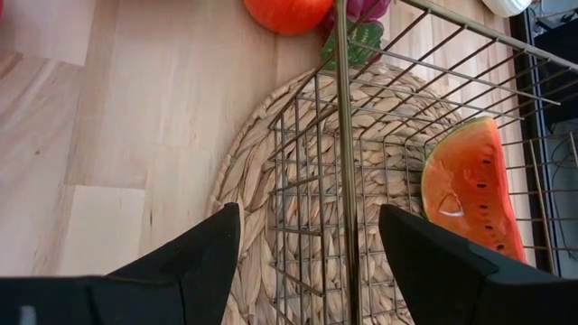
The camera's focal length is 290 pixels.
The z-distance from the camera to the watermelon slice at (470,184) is 9.7 in.
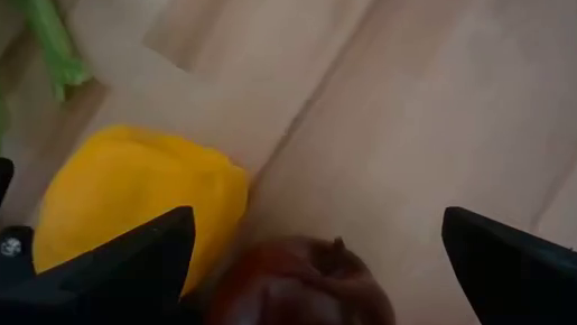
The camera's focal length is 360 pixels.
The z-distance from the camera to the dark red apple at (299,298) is 4.9 in.
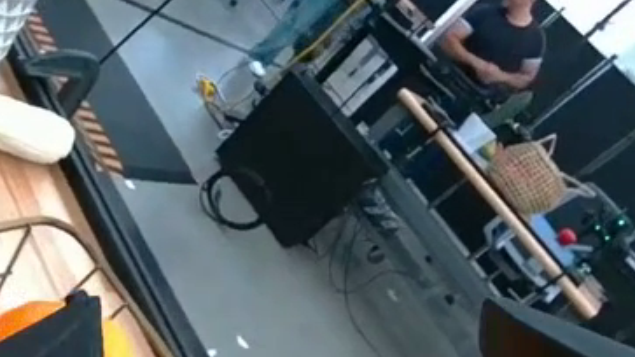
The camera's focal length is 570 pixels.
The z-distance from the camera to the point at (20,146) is 18.1 in.
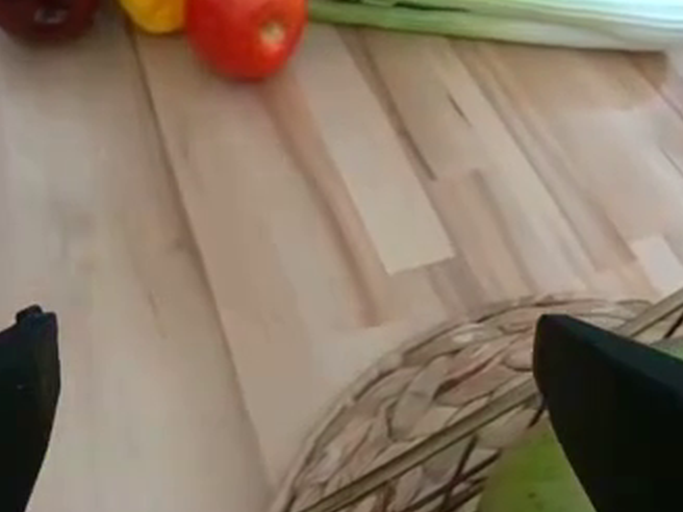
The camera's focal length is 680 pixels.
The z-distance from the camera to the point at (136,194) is 14.7 in.
